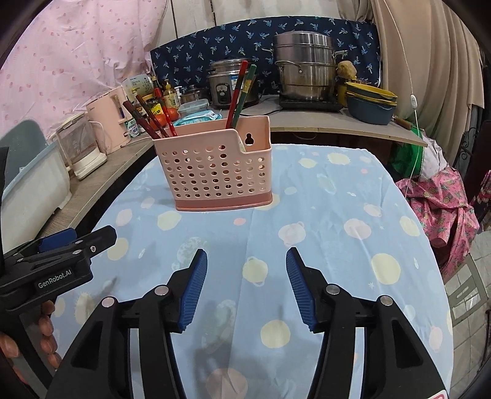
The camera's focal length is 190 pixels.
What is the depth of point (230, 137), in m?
0.26
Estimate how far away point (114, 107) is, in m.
0.53
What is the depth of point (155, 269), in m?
0.26
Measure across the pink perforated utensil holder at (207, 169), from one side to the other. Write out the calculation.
True size ~ 15.9 cm
Opposite edges: (210, 121), (220, 210)
Size in pixels = sqrt((220 - 210)**2 + (210 - 121)**2) = 90 px
